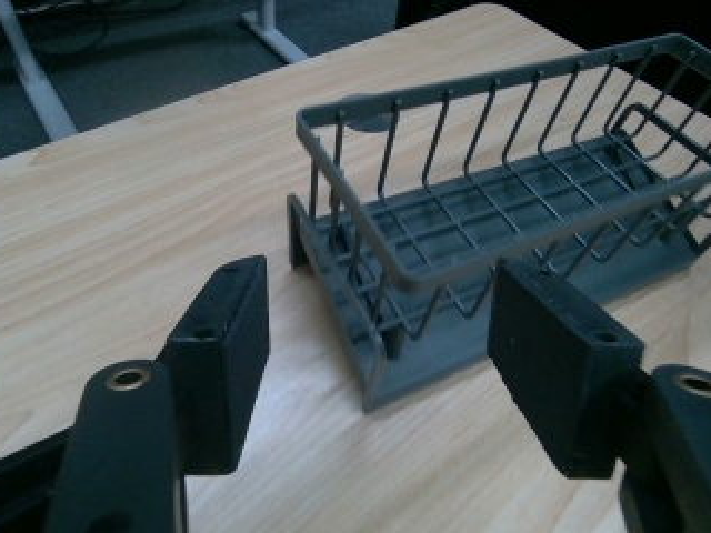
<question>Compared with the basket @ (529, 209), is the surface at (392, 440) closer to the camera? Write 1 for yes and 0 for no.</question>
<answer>1</answer>
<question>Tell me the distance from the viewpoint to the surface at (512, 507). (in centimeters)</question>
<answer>Roughly 20.8 centimeters from the viewpoint.</answer>
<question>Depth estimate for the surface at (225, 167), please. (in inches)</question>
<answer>Depth: 12.4 inches.</answer>
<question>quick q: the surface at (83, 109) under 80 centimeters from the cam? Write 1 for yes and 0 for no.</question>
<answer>0</answer>
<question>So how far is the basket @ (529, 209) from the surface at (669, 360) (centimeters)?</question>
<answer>Just about 11.1 centimeters.</answer>
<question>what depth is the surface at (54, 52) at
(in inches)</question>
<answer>Its depth is about 57.8 inches.</answer>
